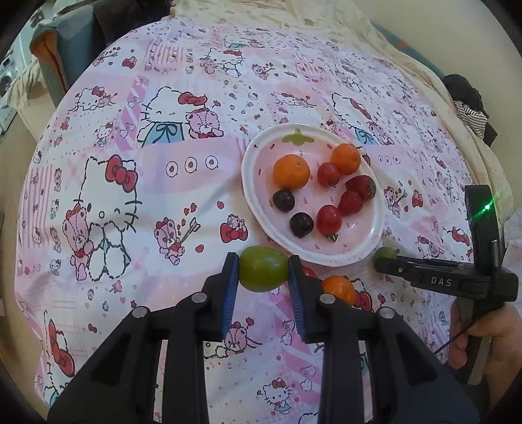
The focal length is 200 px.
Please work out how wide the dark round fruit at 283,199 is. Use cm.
roughly 2.3 centimetres
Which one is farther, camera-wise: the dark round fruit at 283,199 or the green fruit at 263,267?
the dark round fruit
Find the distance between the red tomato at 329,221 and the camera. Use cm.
roughly 21.4 centimetres
